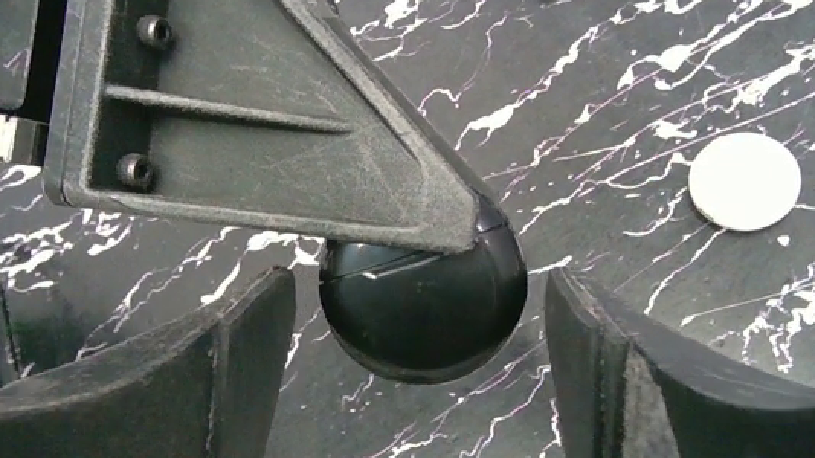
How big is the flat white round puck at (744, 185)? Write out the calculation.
Physical size: about 5.0 cm
Opposite edges: (744, 133), (744, 231)
Apparent size = 231 - 133 = 98 px
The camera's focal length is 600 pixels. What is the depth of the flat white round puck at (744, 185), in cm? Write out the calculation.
Depth = focal length * physical size / apparent size = 600 * 5.0 / 98 = 30.6 cm
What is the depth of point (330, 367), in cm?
33.0
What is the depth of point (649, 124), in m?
0.33
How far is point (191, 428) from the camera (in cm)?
8.8
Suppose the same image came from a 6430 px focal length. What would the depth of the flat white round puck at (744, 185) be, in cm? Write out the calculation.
Depth = focal length * physical size / apparent size = 6430 * 5.0 / 98 = 328.1 cm
